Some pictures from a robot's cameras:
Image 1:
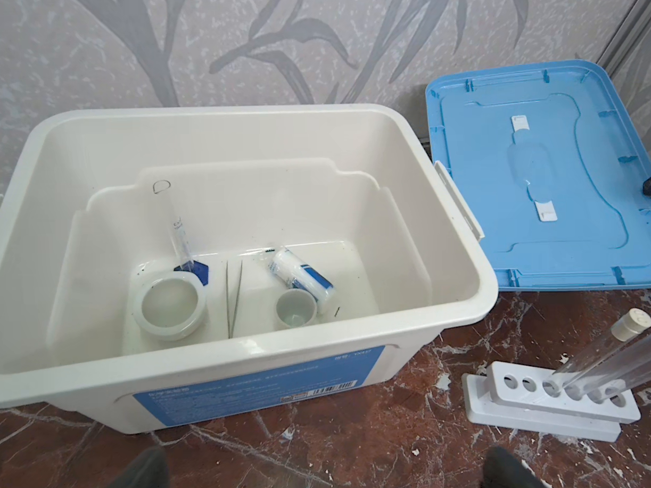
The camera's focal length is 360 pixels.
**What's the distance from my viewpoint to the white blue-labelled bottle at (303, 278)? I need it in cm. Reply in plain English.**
Looking through the camera, the white blue-labelled bottle at (303, 278) is about 40.5 centimetres away.

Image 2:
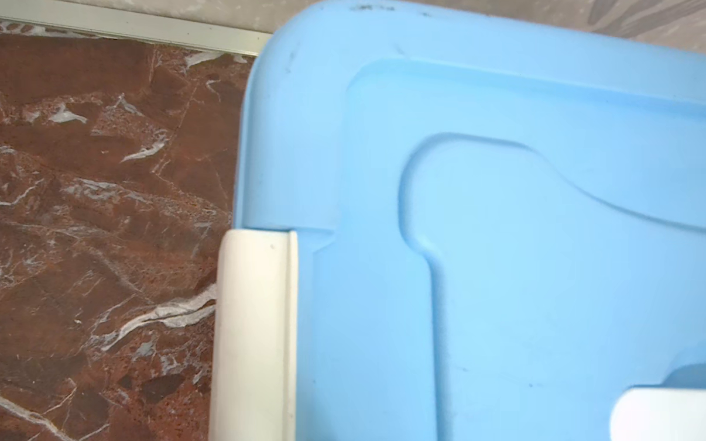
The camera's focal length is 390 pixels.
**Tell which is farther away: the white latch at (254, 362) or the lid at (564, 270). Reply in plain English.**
Of the two, the white latch at (254, 362) and the lid at (564, 270), the farther is the lid.

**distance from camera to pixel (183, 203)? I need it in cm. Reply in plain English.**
Relative to the camera, pixel (183, 203) sits at a depth of 26.6 centimetres.

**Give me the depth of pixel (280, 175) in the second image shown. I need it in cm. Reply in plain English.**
Pixel (280, 175) in the second image shown has a depth from the camera of 10.6 centimetres.

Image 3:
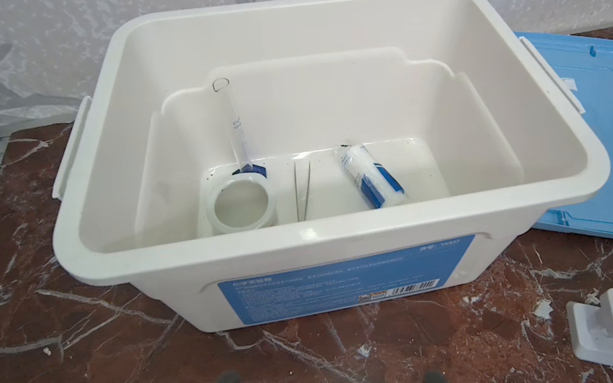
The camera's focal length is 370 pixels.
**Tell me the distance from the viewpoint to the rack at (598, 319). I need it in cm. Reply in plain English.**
The camera sees the rack at (598, 319) at a depth of 30.6 centimetres.

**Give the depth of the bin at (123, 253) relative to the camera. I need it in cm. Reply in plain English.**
From the viewpoint of this photo, the bin at (123, 253) is 20.1 centimetres away.

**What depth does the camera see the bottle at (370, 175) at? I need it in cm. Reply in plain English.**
The bottle at (370, 175) has a depth from the camera of 39.6 centimetres.

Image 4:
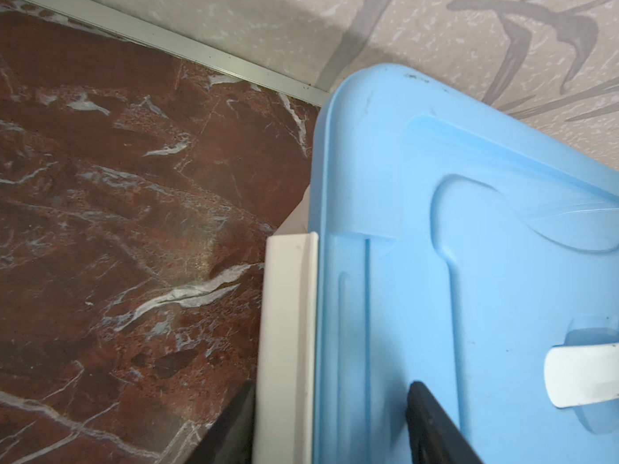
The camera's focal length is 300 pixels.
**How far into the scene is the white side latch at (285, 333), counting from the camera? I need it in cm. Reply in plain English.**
Looking through the camera, the white side latch at (285, 333) is about 8.7 centimetres away.

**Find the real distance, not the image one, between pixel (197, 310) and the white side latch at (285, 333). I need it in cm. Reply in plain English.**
The distance separating pixel (197, 310) and the white side latch at (285, 333) is roughly 17.3 centimetres.

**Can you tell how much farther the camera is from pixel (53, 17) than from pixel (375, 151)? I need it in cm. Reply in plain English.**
The offset in depth of pixel (53, 17) relative to pixel (375, 151) is 13.7 centimetres.

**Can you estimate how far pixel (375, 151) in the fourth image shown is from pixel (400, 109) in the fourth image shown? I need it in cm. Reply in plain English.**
Going straight from pixel (400, 109) in the fourth image shown to pixel (375, 151) in the fourth image shown covers 2.3 centimetres.

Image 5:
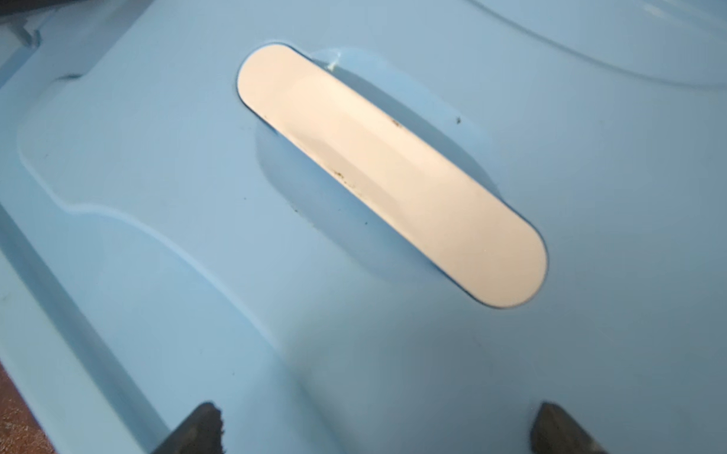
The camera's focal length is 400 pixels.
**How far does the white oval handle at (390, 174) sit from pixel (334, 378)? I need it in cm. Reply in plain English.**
The estimated distance from the white oval handle at (390, 174) to pixel (334, 378) is 5.5 centimetres.

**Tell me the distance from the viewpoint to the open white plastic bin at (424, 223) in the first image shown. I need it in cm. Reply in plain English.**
The z-distance from the camera to the open white plastic bin at (424, 223) in the first image shown is 31.5 centimetres.

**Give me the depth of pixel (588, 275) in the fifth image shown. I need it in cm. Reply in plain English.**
Pixel (588, 275) in the fifth image shown lies at roughly 10.1 centimetres from the camera.

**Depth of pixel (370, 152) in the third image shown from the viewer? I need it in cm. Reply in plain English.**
The camera depth at pixel (370, 152) in the third image shown is 45.0 centimetres.

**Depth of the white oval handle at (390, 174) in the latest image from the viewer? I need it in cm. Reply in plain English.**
The white oval handle at (390, 174) in the latest image appears at a camera distance of 11.5 centimetres.

